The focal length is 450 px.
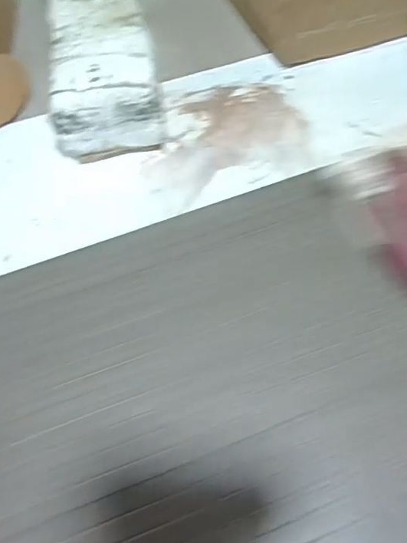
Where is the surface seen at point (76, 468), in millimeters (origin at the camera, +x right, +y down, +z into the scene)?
(-91, 141, 315)

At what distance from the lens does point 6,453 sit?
32.1 centimetres

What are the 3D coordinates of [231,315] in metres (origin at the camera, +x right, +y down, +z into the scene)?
(0.023, 0.036, 0.366)

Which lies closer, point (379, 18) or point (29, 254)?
point (29, 254)

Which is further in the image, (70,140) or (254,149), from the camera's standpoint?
(254,149)

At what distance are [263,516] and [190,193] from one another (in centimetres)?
34.8

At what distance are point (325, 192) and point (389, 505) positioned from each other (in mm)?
263

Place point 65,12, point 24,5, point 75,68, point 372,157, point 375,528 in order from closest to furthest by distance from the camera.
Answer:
point 375,528 → point 372,157 → point 75,68 → point 65,12 → point 24,5

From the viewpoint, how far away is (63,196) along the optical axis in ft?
1.721

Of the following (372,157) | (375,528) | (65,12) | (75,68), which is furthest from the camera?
(65,12)

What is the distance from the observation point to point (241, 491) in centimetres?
30.8

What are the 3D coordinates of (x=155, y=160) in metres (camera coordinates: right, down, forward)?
(-0.058, -0.134, 0.555)

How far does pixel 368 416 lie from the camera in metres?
0.332

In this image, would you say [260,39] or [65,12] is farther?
[260,39]

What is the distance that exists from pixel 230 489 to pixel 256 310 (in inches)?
5.29

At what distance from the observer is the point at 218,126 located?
0.591 m

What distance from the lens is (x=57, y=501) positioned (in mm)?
304

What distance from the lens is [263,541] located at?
29.6cm

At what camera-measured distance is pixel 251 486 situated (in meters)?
0.310

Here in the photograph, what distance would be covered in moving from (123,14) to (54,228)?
258 millimetres

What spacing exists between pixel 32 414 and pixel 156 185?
295 mm

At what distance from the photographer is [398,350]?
355 millimetres

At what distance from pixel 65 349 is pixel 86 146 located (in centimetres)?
26.8
